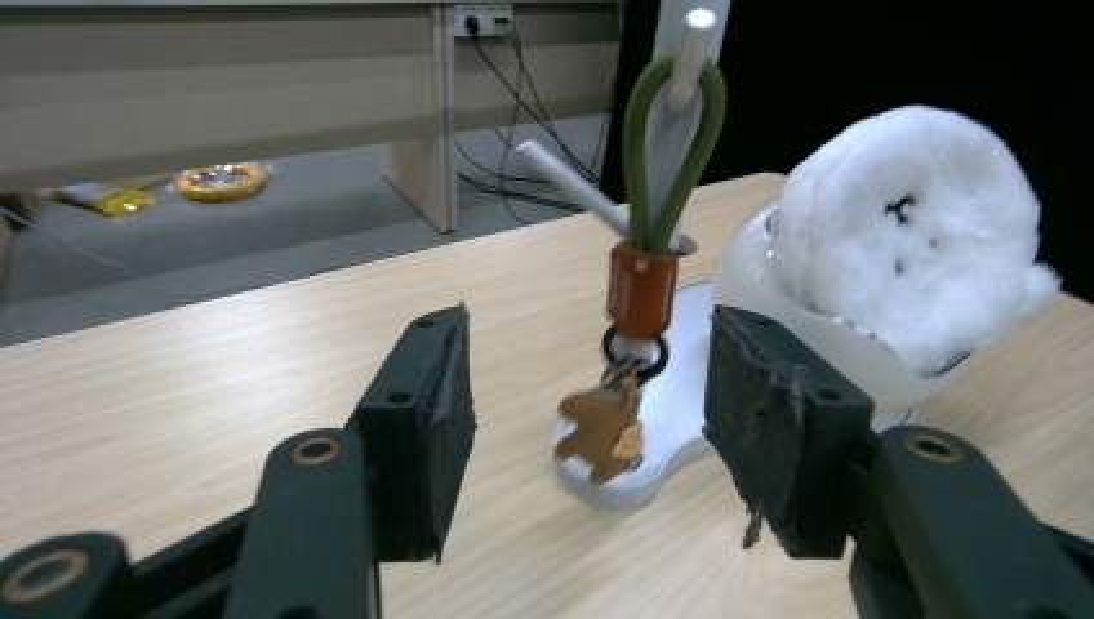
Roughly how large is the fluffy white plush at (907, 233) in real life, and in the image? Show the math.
Actual size ≈ 12.7 cm
Edges: (841, 135), (982, 345)
Size in pixels = √((982 − 841)² + (345 − 135)²) = 253 px
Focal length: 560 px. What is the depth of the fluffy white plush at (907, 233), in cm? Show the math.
Depth = focal length × actual size ÷ size in pixels = 560 × 12.7 ÷ 253 = 28.1 cm
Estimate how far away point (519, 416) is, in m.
0.319
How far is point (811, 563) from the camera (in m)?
0.255
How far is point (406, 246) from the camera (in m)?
1.772
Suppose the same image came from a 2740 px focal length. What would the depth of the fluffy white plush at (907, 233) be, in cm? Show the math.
Depth = focal length × actual size ÷ size in pixels = 2740 × 12.7 ÷ 253 = 137.5 cm
